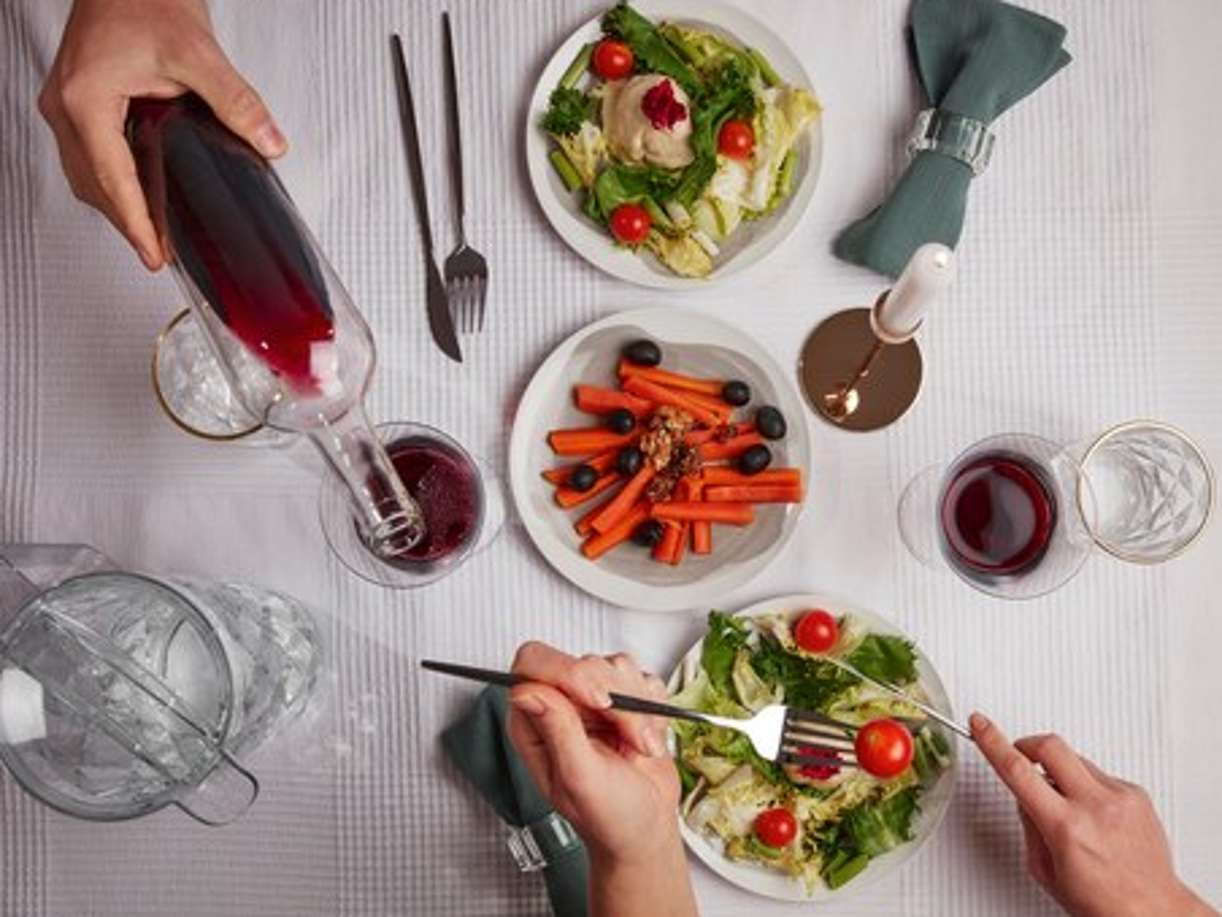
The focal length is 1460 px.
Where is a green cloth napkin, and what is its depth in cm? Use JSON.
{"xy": [523, 810], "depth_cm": 88.4}
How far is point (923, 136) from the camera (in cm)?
91.3
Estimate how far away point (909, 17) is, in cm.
93.8
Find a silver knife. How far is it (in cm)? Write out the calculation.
Pixel: (420, 187)
Edges: (396, 36), (452, 358)
Size in pixels = √((452 - 396)² + (358 - 36)²) = 327 px
Actual size ≈ 20.4 cm
Distance from the camera = focal length · actual size / size in pixels = 1460 · 20.4 / 327 = 91.1 cm
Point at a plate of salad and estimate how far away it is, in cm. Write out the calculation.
Pixel: (809, 802)
Edges: (793, 596), (825, 899)
Size in pixels = √((825 - 793)² + (899 - 596)²) = 305 px
Actual size ≈ 18.3 cm
Distance from the camera = focal length · actual size / size in pixels = 1460 · 18.3 / 305 = 87.6 cm
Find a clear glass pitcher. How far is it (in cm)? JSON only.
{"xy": [133, 680], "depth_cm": 78.6}
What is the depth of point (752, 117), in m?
0.901
